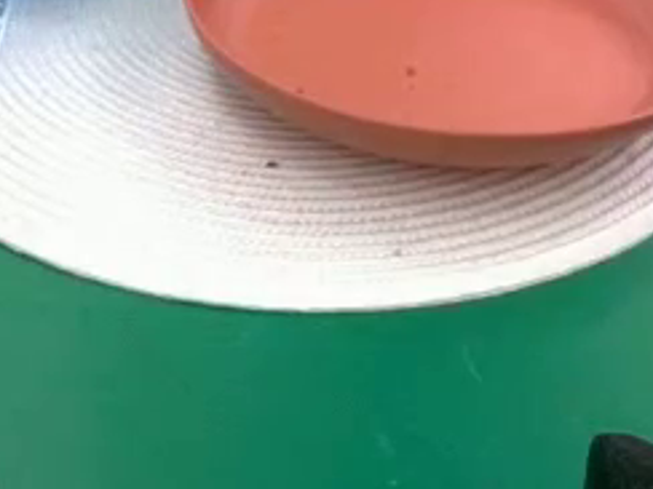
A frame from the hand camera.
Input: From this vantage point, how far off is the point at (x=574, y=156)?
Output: About 29.4 cm from the camera.
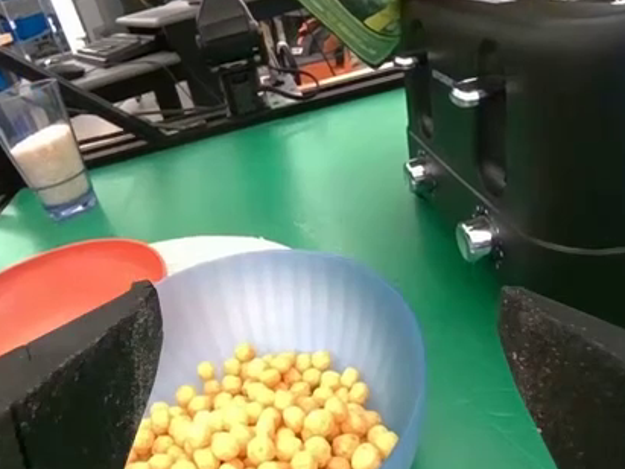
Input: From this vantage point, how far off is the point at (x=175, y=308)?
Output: About 27.0 cm from the camera.
